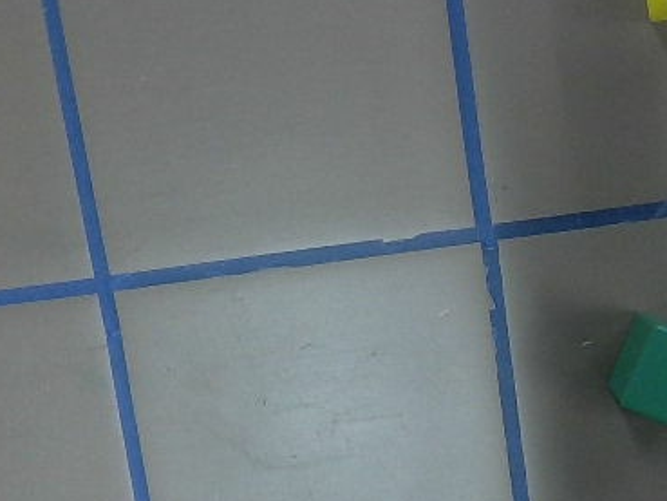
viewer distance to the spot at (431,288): 50.4 cm
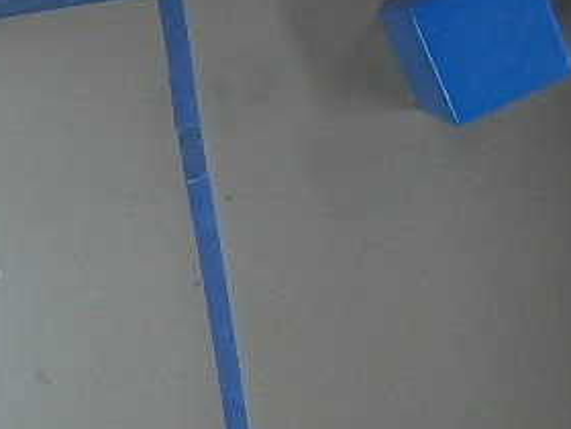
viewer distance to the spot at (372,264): 42.3 cm
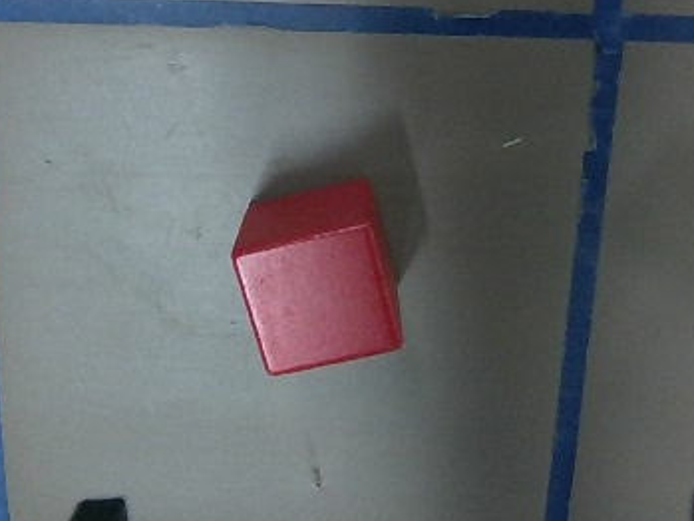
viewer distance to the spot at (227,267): 36.4 cm
